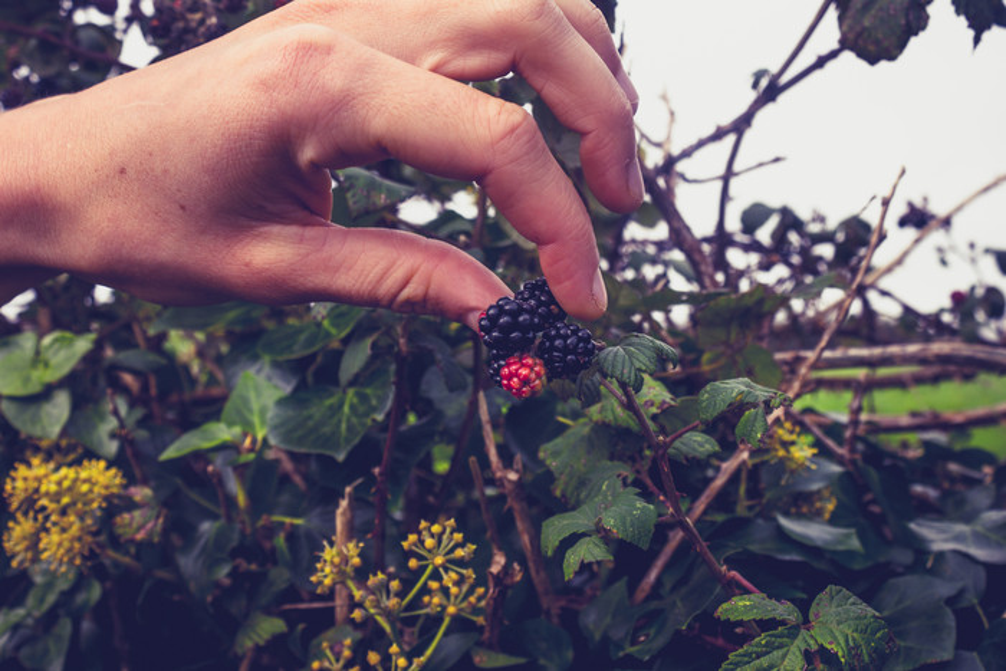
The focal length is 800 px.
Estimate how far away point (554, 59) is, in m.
0.233
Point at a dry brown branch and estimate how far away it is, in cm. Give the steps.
Pixel: (519, 512)
Endpoints: (479, 391), (556, 618)
Apparent size = sqrt((556 - 479)^2 + (618 - 391)^2) = 240 px
Real size: about 7.4 cm
Depth = focal length * real size / apparent size = 800 * 7.4 / 240 = 24.7 cm
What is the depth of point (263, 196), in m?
0.230
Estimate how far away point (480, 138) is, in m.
0.214
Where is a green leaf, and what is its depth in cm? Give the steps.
Pixel: (326, 418)
Endpoints: (268, 434), (387, 404)
Apparent size = sqrt((387 - 268)^2 + (434 - 404)^2) = 123 px
Real size: about 4.2 cm
Depth = focal length * real size / apparent size = 800 * 4.2 / 123 = 27.3 cm
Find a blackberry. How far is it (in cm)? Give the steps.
Pixel: (565, 349)
Endpoints: (545, 367), (588, 331)
Apparent size = sqrt((588 - 545)^2 + (367 - 331)^2) = 56 px
Real size: about 1.4 cm
Depth = focal length * real size / apparent size = 800 * 1.4 / 56 = 20.0 cm
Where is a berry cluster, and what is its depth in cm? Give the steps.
Pixel: (532, 341)
Endpoints: (492, 305), (574, 377)
Apparent size = sqrt((574 - 492)^2 + (377 - 305)^2) = 109 px
Real size: about 2.9 cm
Depth = focal length * real size / apparent size = 800 * 2.9 / 109 = 21.3 cm
